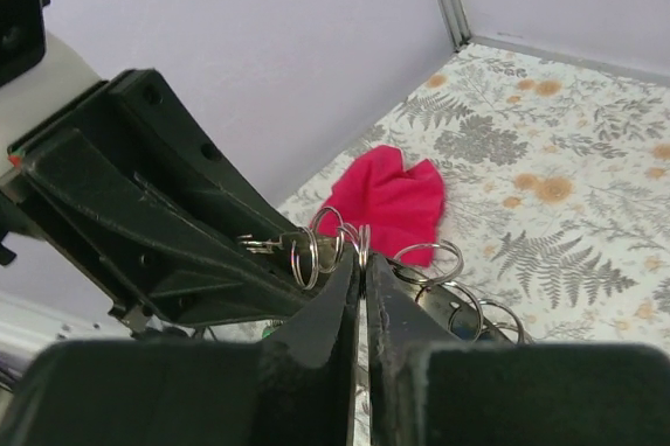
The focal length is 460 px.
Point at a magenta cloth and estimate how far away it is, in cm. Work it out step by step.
Pixel: (385, 196)
Edge pixels: (353, 163), (436, 235)
Span in pixels = √((436 − 353)² + (235 − 163)²) = 110 px
True span ≈ 16.0 cm
Depth = focal length × true span / span in pixels = 460 × 16.0 / 110 = 66.9 cm
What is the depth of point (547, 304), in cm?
50.2
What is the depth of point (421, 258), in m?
0.595
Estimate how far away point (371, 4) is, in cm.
82.7
